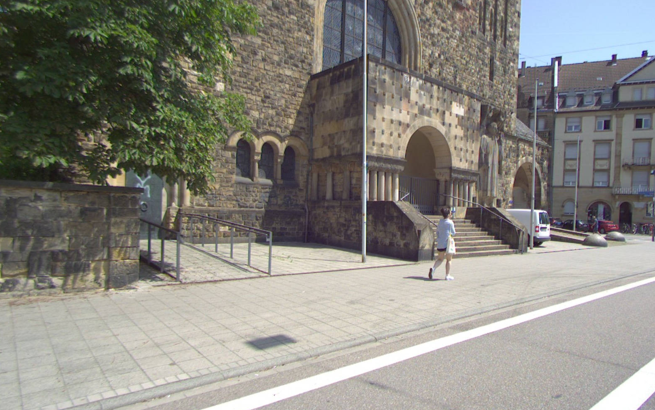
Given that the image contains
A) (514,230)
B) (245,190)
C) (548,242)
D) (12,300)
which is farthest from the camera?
(548,242)

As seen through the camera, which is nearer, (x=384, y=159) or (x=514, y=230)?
(x=384, y=159)

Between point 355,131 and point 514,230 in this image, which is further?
point 514,230

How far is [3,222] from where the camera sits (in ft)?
20.9

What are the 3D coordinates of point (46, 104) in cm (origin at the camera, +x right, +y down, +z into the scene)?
(-431, -148, 668)

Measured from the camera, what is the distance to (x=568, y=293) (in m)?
8.31

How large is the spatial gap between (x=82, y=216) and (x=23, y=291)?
1.33 metres

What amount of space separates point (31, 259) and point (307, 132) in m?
12.2

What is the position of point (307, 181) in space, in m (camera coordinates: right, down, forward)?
(-0.82, -0.95, 17.56)

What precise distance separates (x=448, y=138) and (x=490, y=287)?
10.3 m

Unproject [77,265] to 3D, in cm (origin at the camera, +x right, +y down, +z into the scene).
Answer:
(-404, 95, 693)

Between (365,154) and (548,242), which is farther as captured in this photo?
(548,242)

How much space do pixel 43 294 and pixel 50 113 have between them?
270 cm

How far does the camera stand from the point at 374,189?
1528 cm

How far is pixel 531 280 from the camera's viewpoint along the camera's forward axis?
31.2 feet

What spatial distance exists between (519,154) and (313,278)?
81.0ft

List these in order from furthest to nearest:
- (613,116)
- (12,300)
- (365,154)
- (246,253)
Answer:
(613,116) > (365,154) > (246,253) > (12,300)

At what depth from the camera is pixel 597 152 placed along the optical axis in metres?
52.7

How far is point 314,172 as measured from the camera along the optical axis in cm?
1755

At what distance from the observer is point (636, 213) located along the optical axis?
50416 mm

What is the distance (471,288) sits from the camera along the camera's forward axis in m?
8.34

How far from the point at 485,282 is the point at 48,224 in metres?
8.43

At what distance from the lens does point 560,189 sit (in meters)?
54.4
